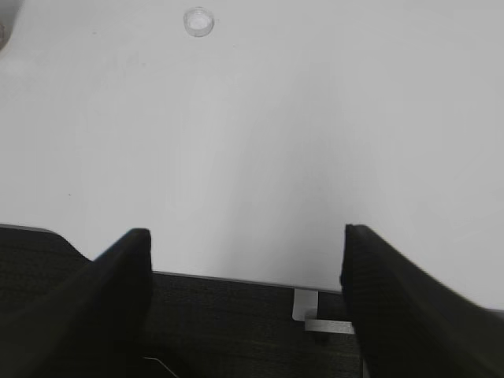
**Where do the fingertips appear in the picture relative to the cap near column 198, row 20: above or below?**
Below.

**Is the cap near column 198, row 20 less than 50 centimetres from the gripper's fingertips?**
Yes.

